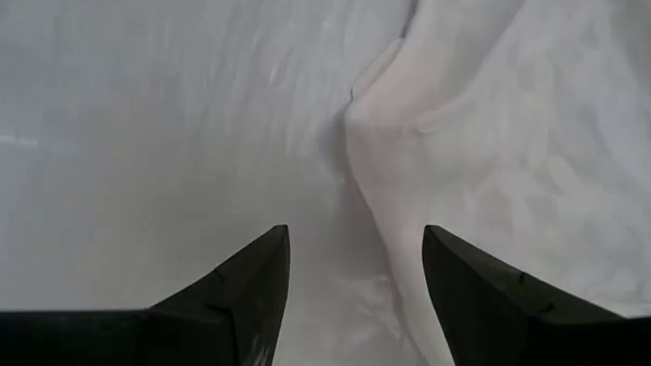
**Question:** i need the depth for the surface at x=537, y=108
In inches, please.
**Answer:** about 6.0 in

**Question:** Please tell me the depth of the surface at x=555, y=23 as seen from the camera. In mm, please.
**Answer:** about 154 mm

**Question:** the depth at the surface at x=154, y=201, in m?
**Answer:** about 0.141 m

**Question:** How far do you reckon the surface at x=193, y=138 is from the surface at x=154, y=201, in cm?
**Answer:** about 3.0 cm

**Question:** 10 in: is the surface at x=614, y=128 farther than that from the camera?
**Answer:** nope

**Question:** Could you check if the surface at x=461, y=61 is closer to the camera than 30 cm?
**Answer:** yep

